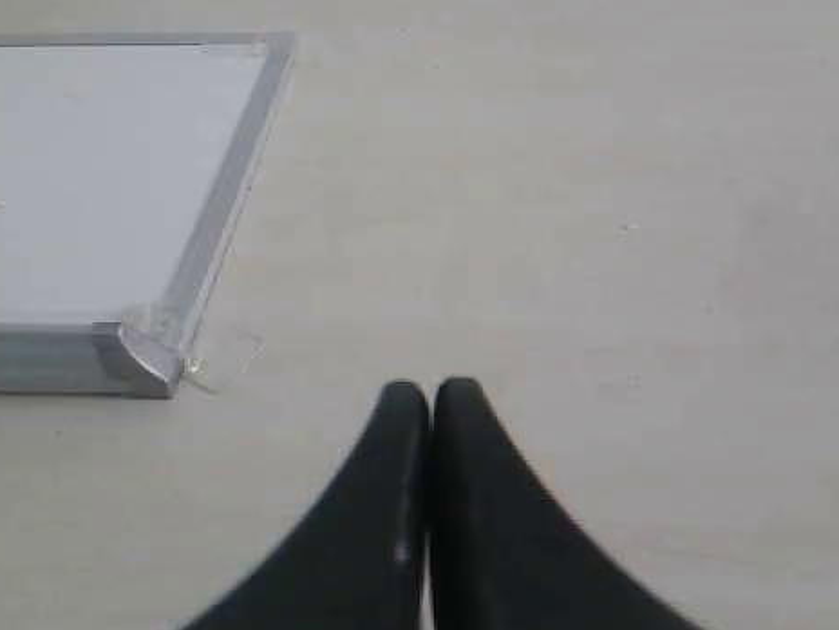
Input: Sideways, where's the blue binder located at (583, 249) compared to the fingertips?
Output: blue binder not found
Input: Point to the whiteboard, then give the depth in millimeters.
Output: (44, 171), 478 mm
